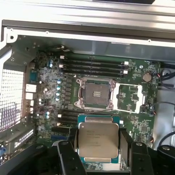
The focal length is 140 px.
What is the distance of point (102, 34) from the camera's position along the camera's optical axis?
19.5 cm

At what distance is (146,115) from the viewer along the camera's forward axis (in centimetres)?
34.4

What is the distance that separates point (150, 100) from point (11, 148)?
30.8 cm

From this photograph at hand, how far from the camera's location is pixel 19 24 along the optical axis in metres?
0.197

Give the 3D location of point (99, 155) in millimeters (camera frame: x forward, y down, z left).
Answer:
(154, 74, -13)

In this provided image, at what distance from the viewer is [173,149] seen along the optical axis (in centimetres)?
10.4

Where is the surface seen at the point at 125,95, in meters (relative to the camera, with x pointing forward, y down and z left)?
(0.343, 0.019, -0.091)

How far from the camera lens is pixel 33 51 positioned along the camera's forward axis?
28.4 cm

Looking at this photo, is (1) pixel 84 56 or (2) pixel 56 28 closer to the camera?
(2) pixel 56 28

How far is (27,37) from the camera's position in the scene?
236 millimetres

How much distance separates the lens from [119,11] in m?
0.305

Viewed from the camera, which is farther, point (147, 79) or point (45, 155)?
point (147, 79)

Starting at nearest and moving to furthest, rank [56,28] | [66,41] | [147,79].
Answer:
[56,28]
[66,41]
[147,79]

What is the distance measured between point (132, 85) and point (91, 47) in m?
0.137

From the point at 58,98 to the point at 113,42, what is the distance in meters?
0.181

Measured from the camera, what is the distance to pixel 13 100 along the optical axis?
0.280 m

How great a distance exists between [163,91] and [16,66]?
338 millimetres

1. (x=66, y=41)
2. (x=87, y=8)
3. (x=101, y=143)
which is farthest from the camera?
(x=87, y=8)

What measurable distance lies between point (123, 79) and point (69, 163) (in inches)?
11.18

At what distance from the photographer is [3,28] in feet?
0.655

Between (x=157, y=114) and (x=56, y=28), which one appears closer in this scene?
(x=56, y=28)

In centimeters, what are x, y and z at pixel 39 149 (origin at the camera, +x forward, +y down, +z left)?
(9.9, 4.3, 3.3)

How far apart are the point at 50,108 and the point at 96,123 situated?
21.7 cm
